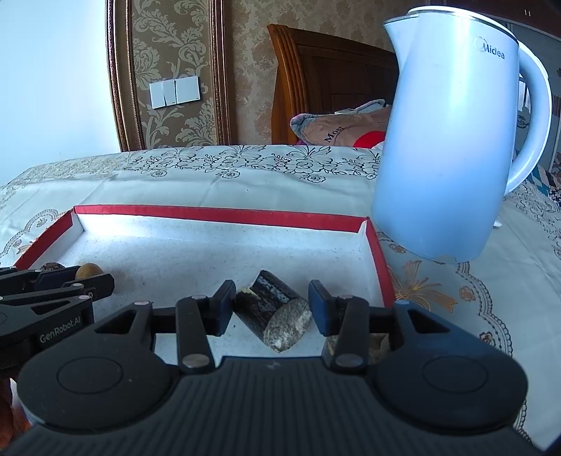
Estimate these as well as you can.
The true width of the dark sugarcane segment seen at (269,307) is 4 cm.
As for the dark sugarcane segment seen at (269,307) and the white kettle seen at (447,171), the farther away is the white kettle.
